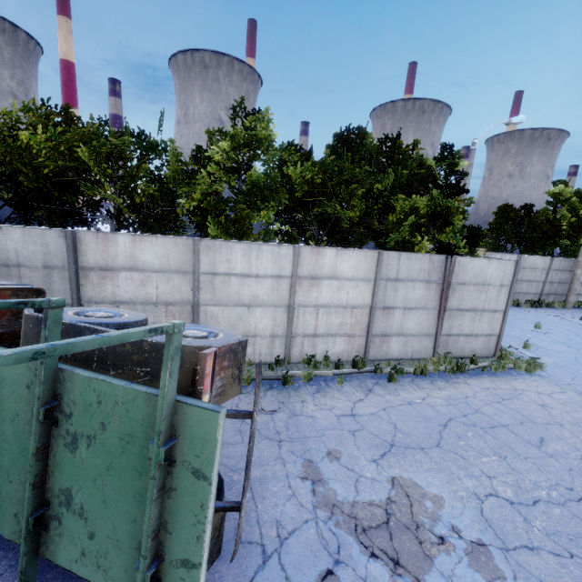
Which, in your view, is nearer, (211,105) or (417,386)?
(417,386)

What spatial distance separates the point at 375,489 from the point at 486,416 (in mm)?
4194

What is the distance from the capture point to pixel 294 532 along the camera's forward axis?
13.5 ft

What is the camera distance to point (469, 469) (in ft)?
18.2

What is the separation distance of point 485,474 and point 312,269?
6.04m

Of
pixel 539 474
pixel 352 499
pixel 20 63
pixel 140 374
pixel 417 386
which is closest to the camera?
pixel 140 374

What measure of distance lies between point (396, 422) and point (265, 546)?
13.2 ft

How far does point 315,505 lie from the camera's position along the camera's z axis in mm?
4562

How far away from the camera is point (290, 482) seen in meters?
4.93

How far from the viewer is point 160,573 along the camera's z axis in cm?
264

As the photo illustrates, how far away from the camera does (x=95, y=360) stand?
3.17m

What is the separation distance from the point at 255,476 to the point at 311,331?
4.78m

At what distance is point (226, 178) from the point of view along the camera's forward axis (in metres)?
9.28

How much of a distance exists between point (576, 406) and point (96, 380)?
1151cm

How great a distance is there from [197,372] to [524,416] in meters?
8.65

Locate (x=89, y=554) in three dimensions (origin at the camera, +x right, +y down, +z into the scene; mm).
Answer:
(-1982, 2590, 2863)

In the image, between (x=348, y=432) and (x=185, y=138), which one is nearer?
(x=348, y=432)

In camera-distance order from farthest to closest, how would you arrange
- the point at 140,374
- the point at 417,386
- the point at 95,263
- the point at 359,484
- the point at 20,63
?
the point at 20,63, the point at 417,386, the point at 95,263, the point at 359,484, the point at 140,374

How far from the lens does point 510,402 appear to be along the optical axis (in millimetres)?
8070

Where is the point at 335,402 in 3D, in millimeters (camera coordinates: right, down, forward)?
(1118, 2823, 7375)

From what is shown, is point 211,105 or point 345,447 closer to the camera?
point 345,447

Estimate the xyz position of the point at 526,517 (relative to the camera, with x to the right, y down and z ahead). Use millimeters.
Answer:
(3766, 3621, 4645)

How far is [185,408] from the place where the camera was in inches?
101
